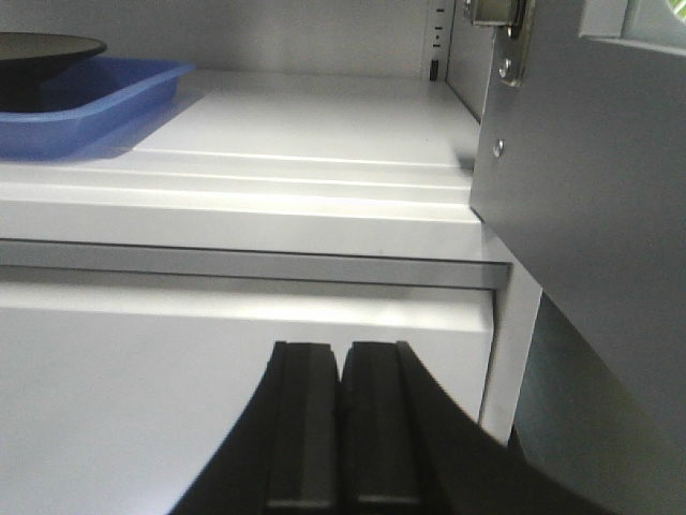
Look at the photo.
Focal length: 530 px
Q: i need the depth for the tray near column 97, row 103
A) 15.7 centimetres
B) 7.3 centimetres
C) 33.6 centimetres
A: C) 33.6 centimetres
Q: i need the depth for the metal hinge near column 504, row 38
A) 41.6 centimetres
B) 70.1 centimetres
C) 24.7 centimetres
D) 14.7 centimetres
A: C) 24.7 centimetres
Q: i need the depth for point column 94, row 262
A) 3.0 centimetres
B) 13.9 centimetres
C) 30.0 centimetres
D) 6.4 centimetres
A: C) 30.0 centimetres
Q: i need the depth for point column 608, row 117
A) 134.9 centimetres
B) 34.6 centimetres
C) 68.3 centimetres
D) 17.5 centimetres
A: D) 17.5 centimetres
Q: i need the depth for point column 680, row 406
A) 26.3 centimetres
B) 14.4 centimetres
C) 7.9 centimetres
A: B) 14.4 centimetres
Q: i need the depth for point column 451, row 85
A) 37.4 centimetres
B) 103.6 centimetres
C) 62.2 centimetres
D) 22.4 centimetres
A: C) 62.2 centimetres
